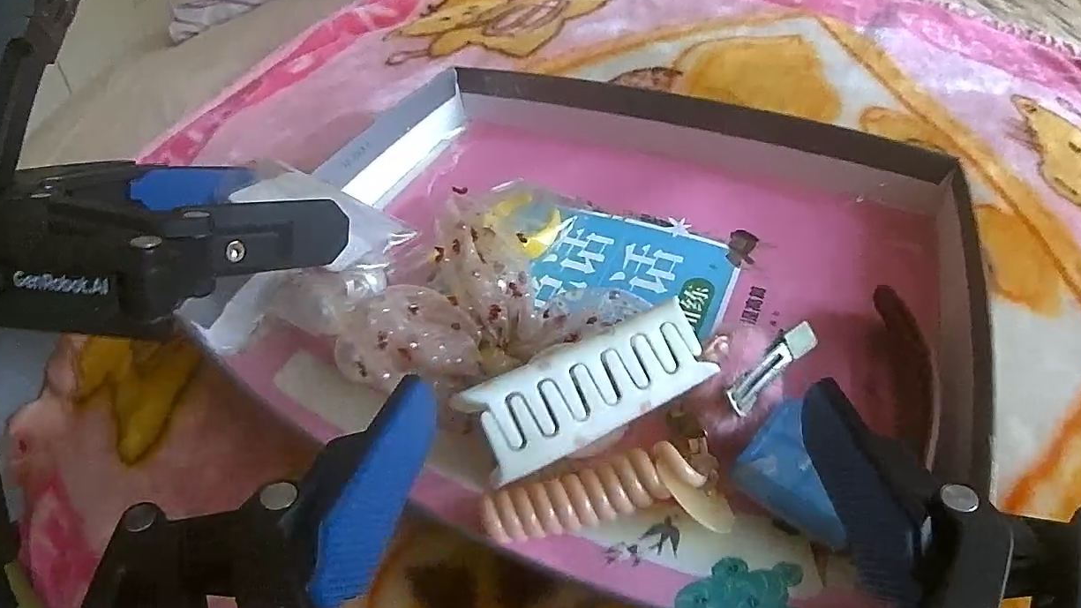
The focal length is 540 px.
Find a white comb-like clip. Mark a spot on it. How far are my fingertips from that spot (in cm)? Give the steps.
Where the fingertips would meet: at (622, 393), depth ≈ 12.9 cm
White comb-like clip: at (576, 394), depth ≈ 14.3 cm
Forward = object depth - fingertip depth = 14.3 - 12.9 = 1.4 cm
Right of the fingertips ≈ -1.2 cm
Down from the fingertips ≈ 0.4 cm
Distance = sqrt(forward^2 + right^2 + down^2) = sqrt(1.4^2 + (-1.2)^2 + 0.4^2) = 1.9 cm
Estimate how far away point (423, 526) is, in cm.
15.5
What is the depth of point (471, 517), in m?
0.155
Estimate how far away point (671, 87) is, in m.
0.358
